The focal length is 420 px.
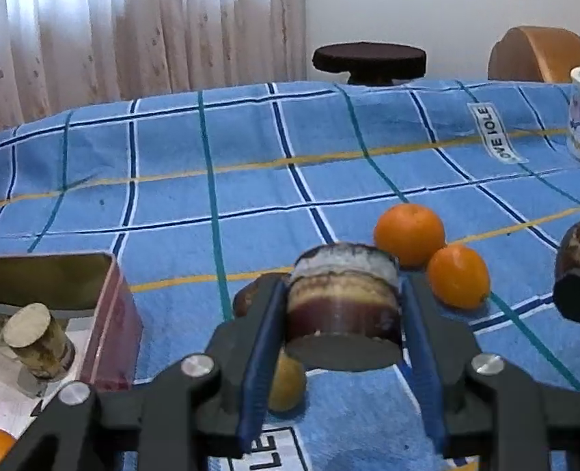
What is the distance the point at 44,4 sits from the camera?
91.5 cm

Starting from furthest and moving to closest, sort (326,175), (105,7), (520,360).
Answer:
(105,7) → (326,175) → (520,360)

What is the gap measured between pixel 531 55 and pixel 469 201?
1.240m

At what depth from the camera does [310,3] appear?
7.571 ft

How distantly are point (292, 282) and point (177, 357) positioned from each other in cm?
12.4

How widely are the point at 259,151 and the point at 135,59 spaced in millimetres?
1123

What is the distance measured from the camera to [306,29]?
2398mm

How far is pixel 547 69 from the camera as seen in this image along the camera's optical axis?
110.2 cm

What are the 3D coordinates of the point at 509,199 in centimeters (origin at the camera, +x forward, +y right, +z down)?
(32.4, 18.9, -2.7)

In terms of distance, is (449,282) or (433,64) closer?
(449,282)

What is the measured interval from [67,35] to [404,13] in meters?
1.954

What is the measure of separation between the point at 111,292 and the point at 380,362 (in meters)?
0.142

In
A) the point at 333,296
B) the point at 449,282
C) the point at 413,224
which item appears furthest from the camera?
the point at 413,224

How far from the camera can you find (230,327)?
0.327ft

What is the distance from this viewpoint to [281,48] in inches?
84.99

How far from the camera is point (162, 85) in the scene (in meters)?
1.355

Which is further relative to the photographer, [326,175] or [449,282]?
[326,175]

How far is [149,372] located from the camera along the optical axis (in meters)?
0.206

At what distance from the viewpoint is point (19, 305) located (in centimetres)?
23.6

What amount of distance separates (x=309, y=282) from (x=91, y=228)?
0.899 ft

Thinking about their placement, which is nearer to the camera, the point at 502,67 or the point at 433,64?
the point at 502,67

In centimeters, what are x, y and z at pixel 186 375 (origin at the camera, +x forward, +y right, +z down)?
(8.0, -2.2, 2.9)

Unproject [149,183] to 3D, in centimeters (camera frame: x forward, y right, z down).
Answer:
(38.1, -13.5, -4.6)
